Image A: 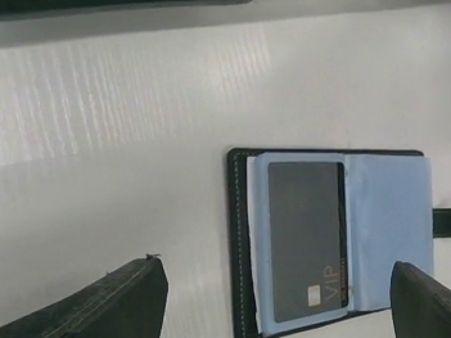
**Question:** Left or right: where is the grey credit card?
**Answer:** right

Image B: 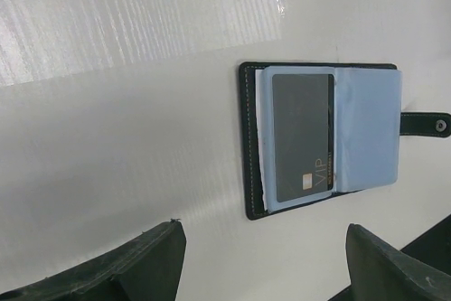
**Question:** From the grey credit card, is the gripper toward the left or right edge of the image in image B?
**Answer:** left

